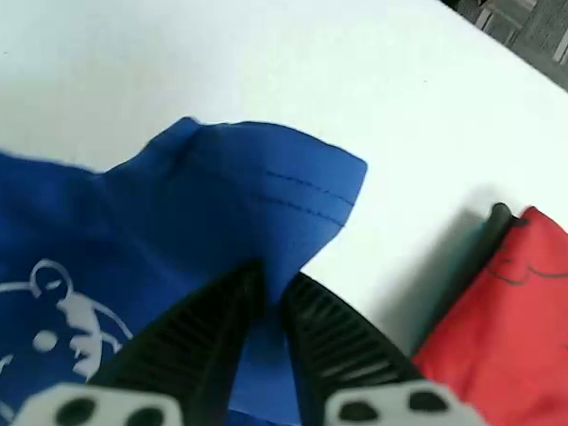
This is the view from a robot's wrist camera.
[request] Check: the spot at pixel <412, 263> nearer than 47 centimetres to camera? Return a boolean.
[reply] True
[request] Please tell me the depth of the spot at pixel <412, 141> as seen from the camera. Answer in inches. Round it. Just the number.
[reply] 12
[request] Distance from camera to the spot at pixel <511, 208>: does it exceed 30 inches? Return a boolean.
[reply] False
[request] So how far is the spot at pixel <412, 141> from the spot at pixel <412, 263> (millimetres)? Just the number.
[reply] 89
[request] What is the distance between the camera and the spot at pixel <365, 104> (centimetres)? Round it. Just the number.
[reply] 31
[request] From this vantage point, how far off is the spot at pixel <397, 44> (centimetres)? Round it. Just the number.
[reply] 32
